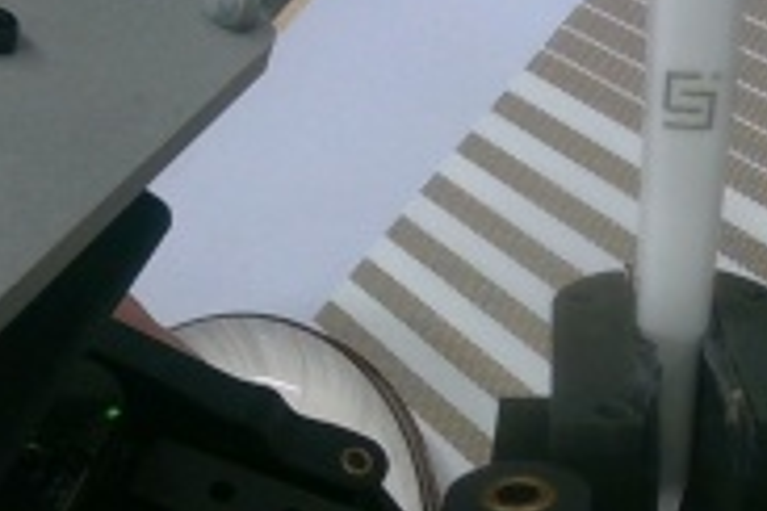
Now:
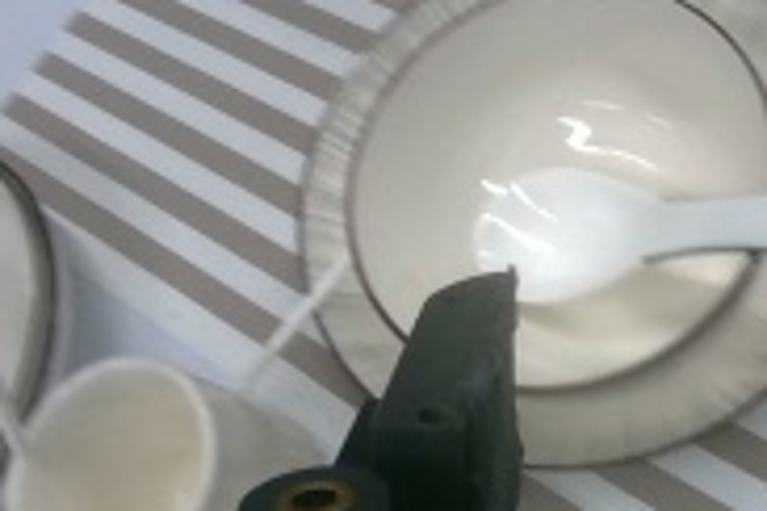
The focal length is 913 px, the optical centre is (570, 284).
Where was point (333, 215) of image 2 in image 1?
out of view
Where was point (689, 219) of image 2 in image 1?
out of view
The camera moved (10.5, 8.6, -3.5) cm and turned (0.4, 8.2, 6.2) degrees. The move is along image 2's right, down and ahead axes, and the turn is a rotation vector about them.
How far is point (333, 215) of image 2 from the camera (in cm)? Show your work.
Same point in image 1: out of view, so can't triangulate
Estimated depth ≈ 30.5 cm
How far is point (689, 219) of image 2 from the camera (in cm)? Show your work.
Same point in image 1: out of view, so can't triangulate
Estimated depth ≈ 22.8 cm
